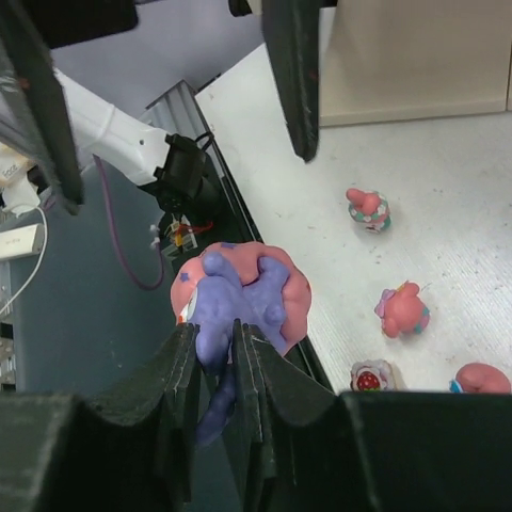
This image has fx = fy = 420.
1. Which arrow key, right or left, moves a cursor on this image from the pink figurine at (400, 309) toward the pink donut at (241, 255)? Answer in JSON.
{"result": "left"}
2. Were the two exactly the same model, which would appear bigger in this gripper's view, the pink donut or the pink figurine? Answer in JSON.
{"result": "the pink donut"}
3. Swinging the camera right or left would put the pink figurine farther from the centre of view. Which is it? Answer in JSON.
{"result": "left"}
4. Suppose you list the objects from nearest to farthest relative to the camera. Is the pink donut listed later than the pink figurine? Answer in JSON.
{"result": "no"}
